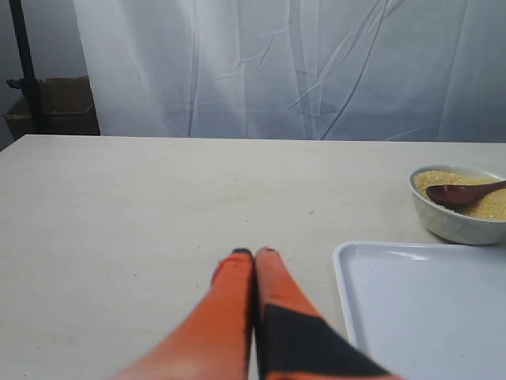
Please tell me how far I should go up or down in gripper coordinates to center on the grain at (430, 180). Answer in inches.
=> 4.5 down
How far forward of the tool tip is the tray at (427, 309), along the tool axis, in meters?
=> 0.198
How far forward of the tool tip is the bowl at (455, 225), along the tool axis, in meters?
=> 0.279
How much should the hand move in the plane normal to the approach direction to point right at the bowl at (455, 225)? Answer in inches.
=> 8.6 to the right / 5.2 down
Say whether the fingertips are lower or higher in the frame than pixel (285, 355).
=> higher
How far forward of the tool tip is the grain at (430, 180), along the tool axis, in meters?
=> 0.366
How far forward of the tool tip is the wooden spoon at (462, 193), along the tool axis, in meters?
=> 0.338
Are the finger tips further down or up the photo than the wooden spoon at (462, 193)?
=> down
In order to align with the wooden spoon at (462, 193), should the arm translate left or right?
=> right
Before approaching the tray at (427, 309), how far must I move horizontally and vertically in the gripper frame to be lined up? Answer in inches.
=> 6.4 to the right / 7.0 down
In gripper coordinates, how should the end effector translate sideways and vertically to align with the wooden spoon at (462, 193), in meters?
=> 0.256 to the right / 0.120 down
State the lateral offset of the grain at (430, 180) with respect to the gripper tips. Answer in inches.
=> 9.0 to the right
